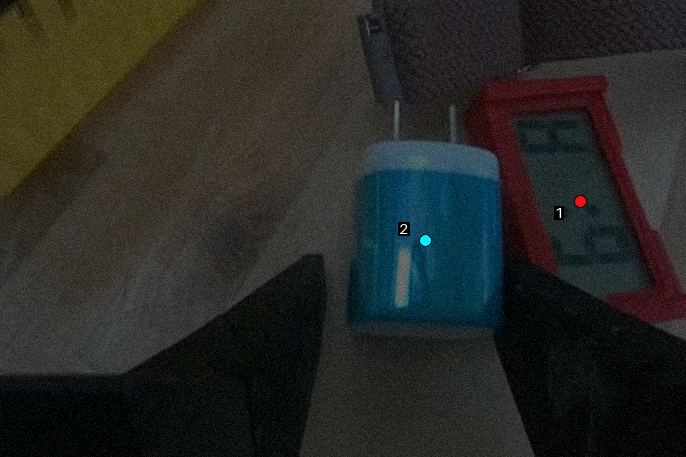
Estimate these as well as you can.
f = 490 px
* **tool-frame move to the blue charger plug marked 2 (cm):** right: 0.1 / up: 1.7 / back: 1.8
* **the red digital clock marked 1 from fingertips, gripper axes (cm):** right: 4.1 / up: 1.3 / forward: 1.2
